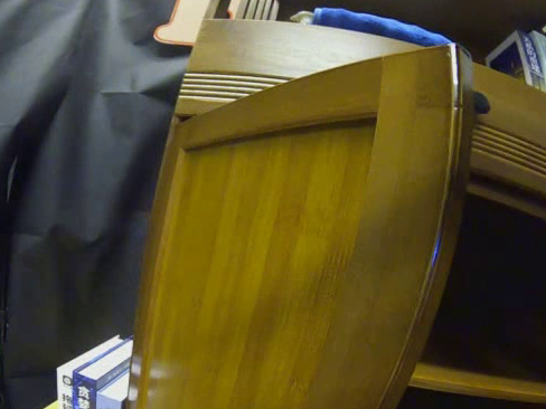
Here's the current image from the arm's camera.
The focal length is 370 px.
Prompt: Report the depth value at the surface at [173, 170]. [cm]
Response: 32 centimeters

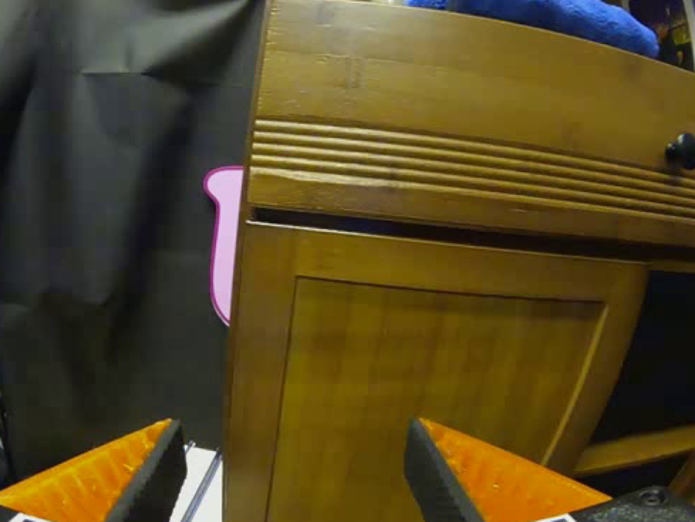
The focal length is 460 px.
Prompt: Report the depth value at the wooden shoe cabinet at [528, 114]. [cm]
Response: 24 centimeters

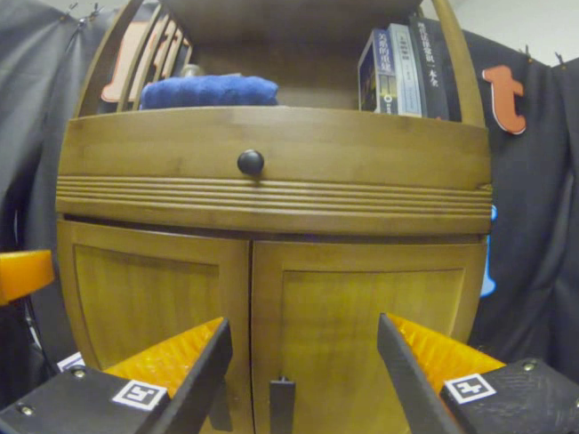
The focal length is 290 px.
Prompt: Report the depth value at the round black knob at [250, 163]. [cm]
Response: 24 centimeters

